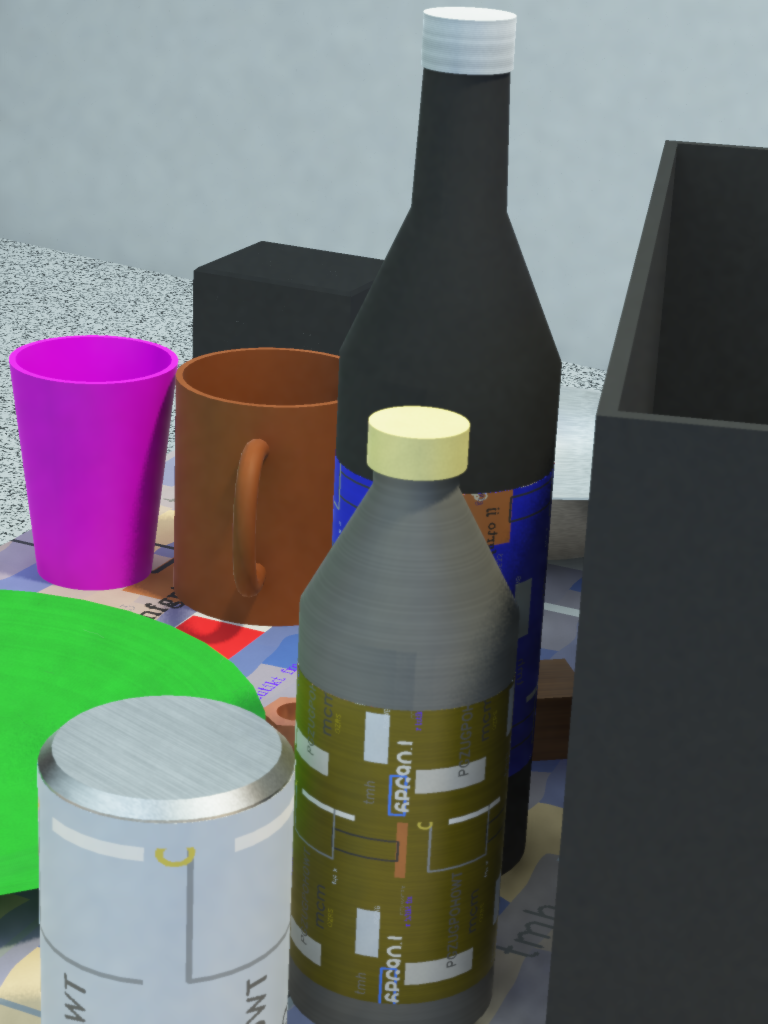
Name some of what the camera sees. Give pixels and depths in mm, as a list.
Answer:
- bottle (402,745): 639 mm
- mug (253,480): 920 mm

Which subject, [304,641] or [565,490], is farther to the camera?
[565,490]

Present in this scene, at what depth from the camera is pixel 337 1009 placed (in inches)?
26.66

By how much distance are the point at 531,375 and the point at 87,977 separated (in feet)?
0.794

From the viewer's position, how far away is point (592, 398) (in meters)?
1.160

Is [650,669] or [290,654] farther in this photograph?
[290,654]

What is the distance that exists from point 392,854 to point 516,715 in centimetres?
11.7

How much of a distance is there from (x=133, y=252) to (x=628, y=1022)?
3.459m

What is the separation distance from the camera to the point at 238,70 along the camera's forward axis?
12.289 feet

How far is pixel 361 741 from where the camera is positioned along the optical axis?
25.27 inches

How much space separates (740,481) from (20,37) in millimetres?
3619

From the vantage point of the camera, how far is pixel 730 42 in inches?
127.34

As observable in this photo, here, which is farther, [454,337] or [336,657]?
[454,337]

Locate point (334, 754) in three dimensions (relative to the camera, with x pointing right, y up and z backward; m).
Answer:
(-0.015, -0.073, -0.649)

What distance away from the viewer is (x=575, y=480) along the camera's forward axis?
1147 mm

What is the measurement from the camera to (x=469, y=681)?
63.8 centimetres

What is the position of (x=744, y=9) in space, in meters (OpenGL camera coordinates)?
(0.537, 0.748, -3.208)

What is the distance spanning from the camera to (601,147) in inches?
133.90
